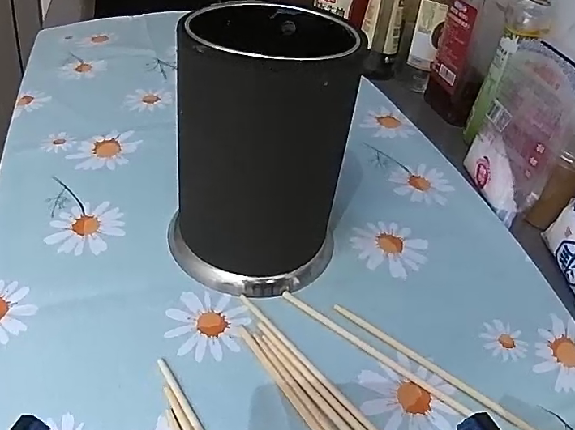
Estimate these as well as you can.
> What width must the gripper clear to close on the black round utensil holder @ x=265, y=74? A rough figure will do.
Close to 10 centimetres.
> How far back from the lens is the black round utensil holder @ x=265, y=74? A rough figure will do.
23 centimetres or so.
